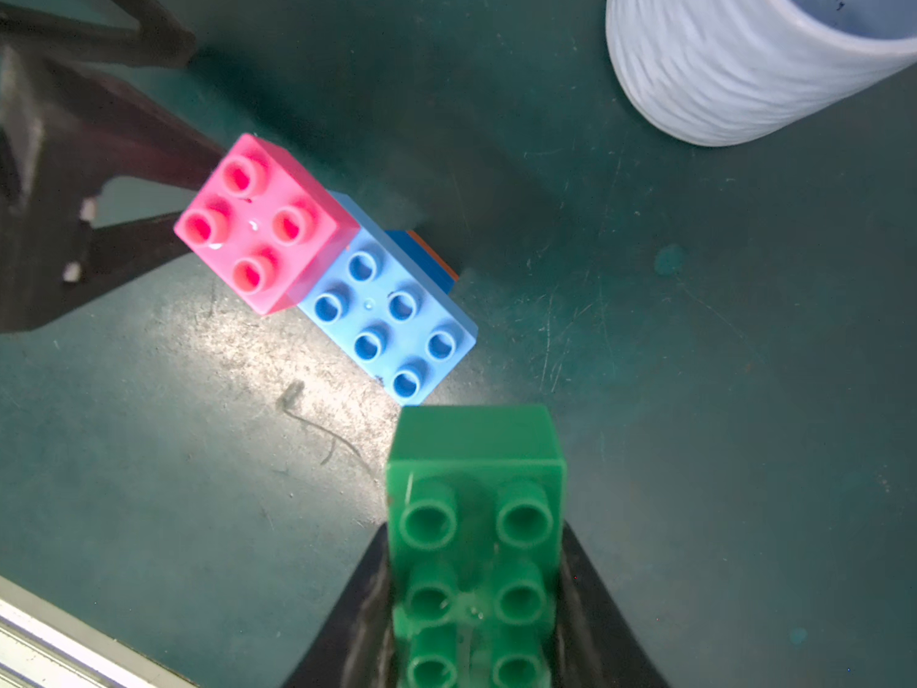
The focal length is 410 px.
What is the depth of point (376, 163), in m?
0.20
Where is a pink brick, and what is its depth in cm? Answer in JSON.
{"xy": [263, 224], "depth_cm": 10.9}
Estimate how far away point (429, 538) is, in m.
0.07
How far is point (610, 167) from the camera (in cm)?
19.7
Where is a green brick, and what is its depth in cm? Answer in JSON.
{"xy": [475, 462], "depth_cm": 6.9}
